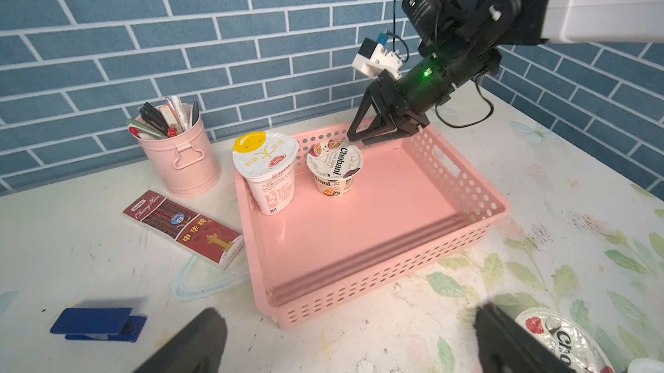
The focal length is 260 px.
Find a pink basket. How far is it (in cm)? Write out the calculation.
Position in the image: (327, 250)
Opposite edges: (247, 252), (460, 154)
Apparent size = √((460 - 247)² + (252 - 154)²) = 234 px
Physical size ≈ 32.9 cm
Depth = focal length × physical size / apparent size = 260 × 32.9 / 234 = 36.6 cm
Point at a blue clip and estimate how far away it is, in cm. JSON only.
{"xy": [81, 324], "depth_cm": 28.8}
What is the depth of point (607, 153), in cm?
58.6
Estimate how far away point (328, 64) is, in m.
0.591
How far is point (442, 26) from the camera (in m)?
0.306
